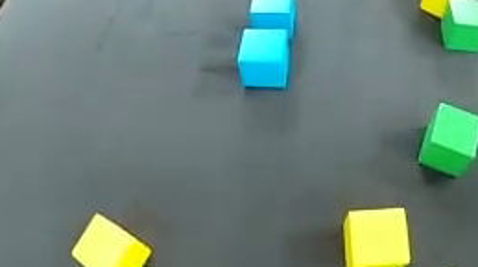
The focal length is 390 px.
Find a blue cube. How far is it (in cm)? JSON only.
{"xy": [264, 52], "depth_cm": 25.1}
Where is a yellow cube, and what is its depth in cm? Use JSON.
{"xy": [375, 232], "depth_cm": 19.3}
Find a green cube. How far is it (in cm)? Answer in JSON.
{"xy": [453, 131], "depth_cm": 21.9}
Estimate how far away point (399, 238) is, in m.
0.19
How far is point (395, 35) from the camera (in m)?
0.29
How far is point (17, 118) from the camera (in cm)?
27.0
